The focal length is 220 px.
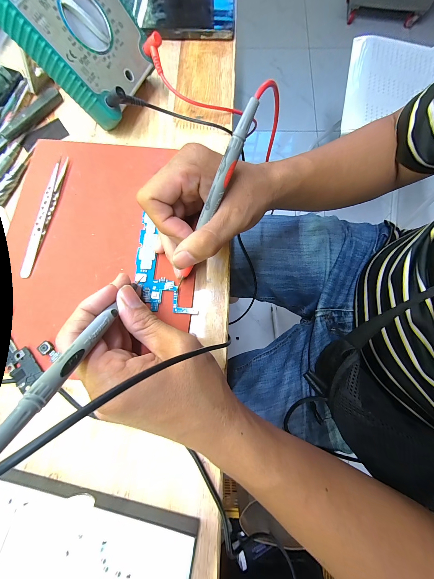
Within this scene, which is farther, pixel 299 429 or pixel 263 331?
pixel 263 331

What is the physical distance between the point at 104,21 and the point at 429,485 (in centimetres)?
56.9

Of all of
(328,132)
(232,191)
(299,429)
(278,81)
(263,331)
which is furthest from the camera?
(278,81)

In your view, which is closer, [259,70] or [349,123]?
[349,123]

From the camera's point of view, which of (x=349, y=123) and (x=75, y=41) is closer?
(x=75, y=41)

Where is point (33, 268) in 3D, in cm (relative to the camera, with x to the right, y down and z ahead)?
(-17.9, -2.1, 21.1)

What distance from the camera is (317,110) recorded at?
1.34m

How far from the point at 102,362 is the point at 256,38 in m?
2.07

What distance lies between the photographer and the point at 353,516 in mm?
150

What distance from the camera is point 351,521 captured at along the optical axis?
14.8 cm

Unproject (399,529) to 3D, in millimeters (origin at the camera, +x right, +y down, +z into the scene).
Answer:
(132, 173, 157)

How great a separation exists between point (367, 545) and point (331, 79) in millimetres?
2014

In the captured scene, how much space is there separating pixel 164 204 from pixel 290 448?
0.646 feet

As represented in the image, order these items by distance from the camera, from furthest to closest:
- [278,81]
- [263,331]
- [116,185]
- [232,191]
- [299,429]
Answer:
1. [278,81]
2. [263,331]
3. [299,429]
4. [116,185]
5. [232,191]

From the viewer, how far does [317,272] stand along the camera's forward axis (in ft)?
1.20

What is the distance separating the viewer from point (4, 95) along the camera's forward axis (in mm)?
256

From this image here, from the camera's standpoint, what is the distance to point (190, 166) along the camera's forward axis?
146mm

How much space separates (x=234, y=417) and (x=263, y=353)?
30.5 centimetres

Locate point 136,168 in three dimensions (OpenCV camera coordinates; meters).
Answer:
(-0.088, -0.132, 0.236)

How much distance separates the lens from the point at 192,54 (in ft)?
0.94

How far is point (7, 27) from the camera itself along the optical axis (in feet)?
0.59

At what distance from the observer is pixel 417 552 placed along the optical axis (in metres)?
0.15

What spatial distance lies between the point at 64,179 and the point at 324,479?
360 millimetres
